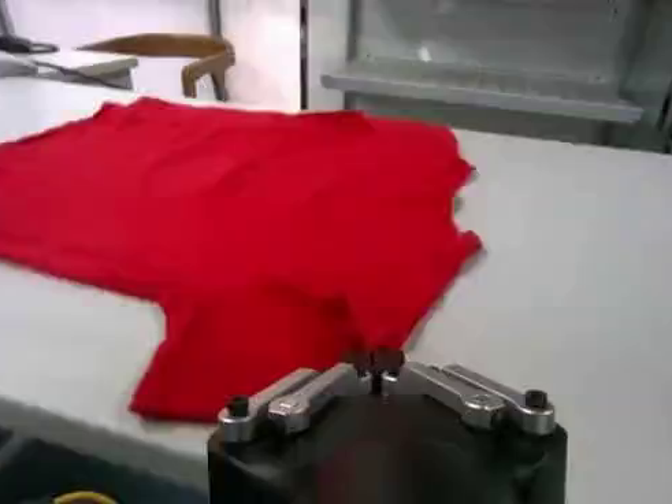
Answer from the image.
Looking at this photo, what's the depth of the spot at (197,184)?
Somewhere near 44.7 centimetres.
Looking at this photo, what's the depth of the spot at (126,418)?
Somewhere near 21.1 centimetres.
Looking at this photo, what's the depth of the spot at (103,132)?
Somewhere near 59.5 centimetres.
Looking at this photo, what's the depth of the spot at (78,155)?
Somewhere near 51.2 centimetres.
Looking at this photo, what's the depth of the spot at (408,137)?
Somewhere near 60.2 centimetres.
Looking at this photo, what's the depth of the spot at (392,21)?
Somewhere near 158.9 centimetres.
